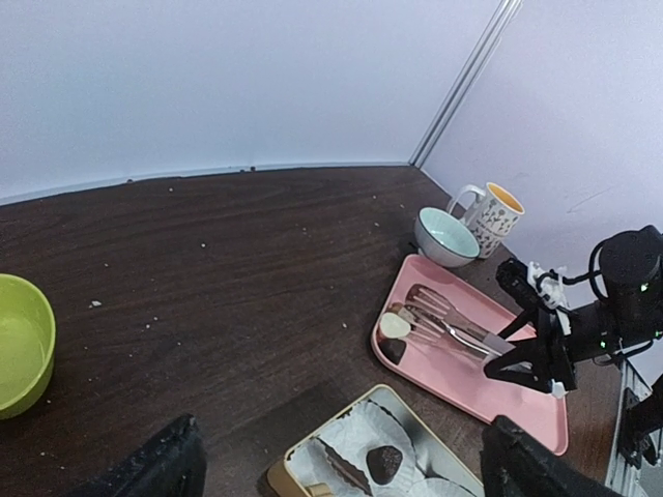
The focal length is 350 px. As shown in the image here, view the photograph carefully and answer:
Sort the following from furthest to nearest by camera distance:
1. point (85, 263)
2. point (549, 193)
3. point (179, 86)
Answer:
point (549, 193), point (179, 86), point (85, 263)

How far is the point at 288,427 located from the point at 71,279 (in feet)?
0.794

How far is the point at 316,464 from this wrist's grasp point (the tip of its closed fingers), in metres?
0.170

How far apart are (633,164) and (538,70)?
0.964 feet

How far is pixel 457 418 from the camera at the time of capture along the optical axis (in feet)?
1.095

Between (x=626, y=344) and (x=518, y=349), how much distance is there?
116mm

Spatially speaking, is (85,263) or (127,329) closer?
(127,329)

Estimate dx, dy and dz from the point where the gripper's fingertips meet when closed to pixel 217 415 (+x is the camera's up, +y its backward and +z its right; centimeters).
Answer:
(-7.0, -15.1, -9.8)

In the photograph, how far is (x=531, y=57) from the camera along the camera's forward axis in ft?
2.042

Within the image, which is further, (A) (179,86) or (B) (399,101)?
(B) (399,101)

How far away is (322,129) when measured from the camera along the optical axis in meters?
0.604

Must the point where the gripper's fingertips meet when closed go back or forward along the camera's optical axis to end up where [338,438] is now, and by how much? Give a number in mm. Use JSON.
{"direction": "forward", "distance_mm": 173}

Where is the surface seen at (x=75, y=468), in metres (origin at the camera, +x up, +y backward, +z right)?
(-0.145, -0.163, -0.183)

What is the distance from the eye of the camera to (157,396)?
233 millimetres

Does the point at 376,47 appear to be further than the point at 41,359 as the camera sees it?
Yes

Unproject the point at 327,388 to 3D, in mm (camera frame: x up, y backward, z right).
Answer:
(-119, -305, -11)

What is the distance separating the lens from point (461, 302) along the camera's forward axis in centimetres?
48.4

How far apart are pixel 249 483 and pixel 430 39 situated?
0.754 meters

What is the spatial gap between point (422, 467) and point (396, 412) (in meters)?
0.060

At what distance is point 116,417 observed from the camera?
20.5cm

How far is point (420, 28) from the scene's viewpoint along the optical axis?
0.554m

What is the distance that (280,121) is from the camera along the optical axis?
0.528 metres

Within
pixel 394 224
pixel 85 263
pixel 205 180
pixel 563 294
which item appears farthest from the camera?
pixel 394 224

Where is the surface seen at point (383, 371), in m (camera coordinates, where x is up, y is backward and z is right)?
(-0.116, -0.346, 0.045)

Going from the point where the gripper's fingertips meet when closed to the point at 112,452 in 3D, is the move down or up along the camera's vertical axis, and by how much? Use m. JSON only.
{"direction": "down", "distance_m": 0.085}

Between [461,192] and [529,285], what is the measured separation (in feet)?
1.013

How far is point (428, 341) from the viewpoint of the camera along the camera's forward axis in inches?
15.75
